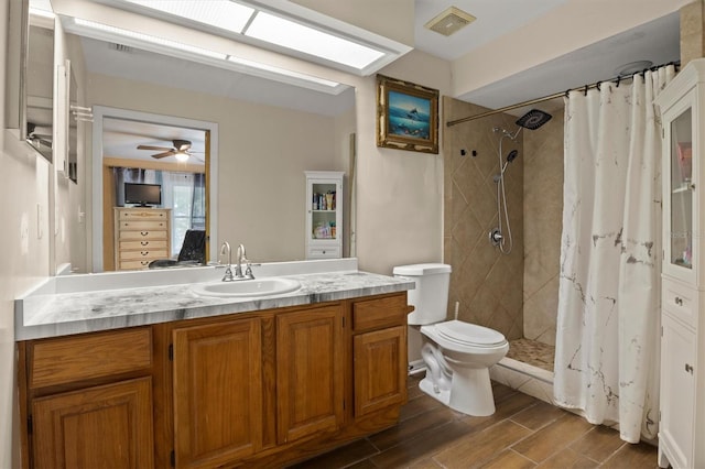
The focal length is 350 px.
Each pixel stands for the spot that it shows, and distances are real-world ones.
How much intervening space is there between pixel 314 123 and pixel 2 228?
5.43 feet

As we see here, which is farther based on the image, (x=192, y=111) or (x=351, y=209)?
(x=351, y=209)

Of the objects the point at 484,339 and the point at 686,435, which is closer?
the point at 686,435

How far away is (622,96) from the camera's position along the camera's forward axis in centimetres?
208

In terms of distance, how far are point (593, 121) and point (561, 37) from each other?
579mm

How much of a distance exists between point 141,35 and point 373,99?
1455 mm

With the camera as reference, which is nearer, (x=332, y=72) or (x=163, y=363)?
(x=163, y=363)

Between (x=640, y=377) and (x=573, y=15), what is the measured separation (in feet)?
7.11

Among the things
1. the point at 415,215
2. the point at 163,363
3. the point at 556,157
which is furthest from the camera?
the point at 556,157

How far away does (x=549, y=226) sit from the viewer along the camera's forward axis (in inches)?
133

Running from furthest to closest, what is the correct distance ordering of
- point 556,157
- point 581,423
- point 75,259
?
point 556,157 → point 581,423 → point 75,259

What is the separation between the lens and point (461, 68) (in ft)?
9.57

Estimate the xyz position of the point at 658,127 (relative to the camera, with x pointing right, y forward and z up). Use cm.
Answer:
(166, 189, 58)

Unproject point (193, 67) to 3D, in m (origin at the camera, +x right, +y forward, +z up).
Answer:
(-0.87, 1.91, 0.91)

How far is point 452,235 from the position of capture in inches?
117

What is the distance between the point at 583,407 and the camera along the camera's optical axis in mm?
2168

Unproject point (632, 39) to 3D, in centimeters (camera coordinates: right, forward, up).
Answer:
(163, 204, 114)

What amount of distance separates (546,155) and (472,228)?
1.13 meters

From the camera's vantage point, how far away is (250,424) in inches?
60.6

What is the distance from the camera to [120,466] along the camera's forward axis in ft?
4.18

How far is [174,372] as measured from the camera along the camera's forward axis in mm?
1374

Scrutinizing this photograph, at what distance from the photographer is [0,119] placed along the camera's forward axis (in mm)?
956

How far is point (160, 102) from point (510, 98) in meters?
2.69
